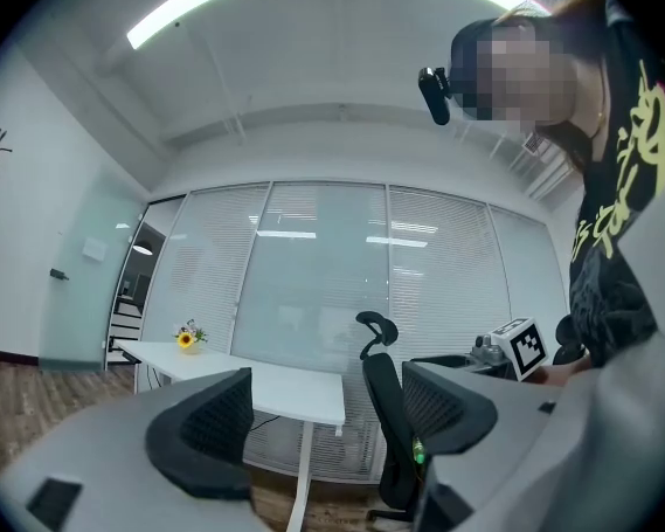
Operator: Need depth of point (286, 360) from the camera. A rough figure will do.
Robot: about 1.0 meters
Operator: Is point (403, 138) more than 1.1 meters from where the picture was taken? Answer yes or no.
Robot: yes
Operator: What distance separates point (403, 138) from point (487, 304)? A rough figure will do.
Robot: about 2.0 meters
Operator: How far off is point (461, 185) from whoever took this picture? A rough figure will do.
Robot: about 1.5 meters
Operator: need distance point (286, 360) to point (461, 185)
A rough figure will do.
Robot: about 2.2 meters
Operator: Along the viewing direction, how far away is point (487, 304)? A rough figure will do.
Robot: about 1.1 meters
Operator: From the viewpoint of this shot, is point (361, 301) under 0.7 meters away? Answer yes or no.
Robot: no
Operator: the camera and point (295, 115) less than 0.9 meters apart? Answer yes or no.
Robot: no
